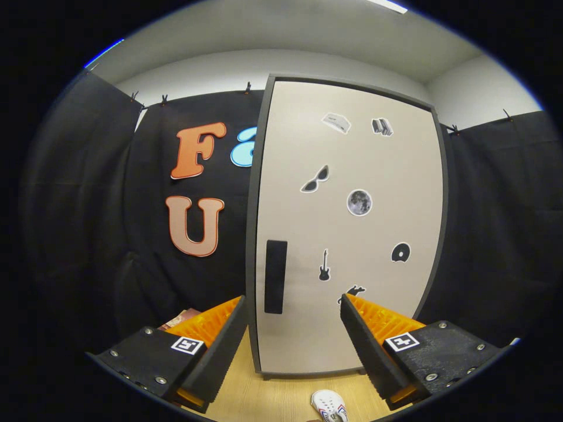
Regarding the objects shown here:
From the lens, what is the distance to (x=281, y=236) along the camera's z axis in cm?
27.0

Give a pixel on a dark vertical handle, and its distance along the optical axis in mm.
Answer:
[275, 276], 263 mm

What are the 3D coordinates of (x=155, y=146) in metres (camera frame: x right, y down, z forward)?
(-0.707, -0.419, 0.847)

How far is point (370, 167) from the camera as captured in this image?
0.873 ft

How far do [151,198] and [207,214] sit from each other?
14.37 inches

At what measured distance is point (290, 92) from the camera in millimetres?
276

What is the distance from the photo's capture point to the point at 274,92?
27.7 centimetres

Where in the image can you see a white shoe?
(331, 405)

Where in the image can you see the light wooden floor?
(279, 396)

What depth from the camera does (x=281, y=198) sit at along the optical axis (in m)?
0.271

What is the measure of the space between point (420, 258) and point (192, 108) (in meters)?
1.225

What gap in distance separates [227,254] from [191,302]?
382mm

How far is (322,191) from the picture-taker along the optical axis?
26.9 centimetres

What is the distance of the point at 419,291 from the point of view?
25.7 cm

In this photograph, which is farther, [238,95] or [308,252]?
[238,95]

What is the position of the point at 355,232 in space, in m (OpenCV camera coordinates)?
(0.108, 0.036, 0.265)

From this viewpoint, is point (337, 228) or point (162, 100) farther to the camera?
point (162, 100)

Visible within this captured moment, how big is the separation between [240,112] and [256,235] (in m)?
0.842

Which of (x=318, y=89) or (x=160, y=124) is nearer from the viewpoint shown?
(x=318, y=89)

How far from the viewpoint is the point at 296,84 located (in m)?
0.277

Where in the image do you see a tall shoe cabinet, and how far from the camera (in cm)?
[348,228], 26.6 cm
